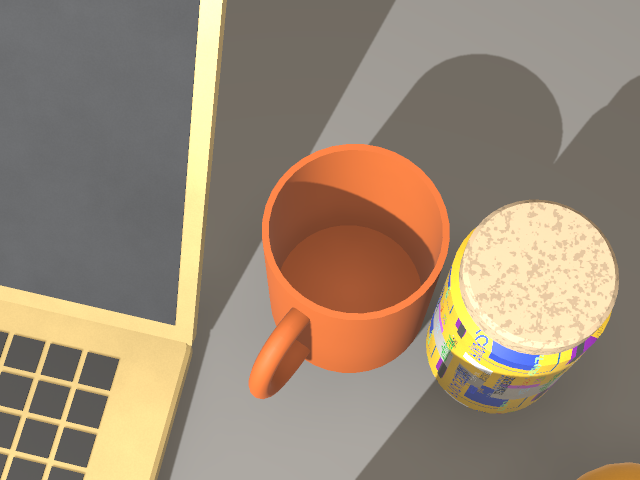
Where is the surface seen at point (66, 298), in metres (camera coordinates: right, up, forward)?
(-0.124, -0.029, 0.536)

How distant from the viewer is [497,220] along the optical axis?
17.30 inches

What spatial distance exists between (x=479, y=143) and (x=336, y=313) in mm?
178

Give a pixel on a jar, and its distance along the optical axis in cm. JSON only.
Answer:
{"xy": [521, 305], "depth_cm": 42.7}

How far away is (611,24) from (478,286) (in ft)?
0.839

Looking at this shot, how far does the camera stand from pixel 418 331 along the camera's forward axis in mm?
551

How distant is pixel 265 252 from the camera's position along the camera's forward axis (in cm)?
46.5

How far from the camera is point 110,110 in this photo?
46.9 centimetres

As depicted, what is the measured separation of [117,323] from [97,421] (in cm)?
4.9

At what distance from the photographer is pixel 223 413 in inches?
21.32

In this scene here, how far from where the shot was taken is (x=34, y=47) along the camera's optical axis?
458mm

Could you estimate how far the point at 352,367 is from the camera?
1.763 feet

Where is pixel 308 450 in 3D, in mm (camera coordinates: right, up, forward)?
(-6, -103, 536)

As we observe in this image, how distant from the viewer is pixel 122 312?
53.4 centimetres

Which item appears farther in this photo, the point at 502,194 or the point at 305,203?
the point at 502,194

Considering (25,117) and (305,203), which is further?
(305,203)

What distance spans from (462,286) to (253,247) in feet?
0.535

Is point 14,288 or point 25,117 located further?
point 14,288
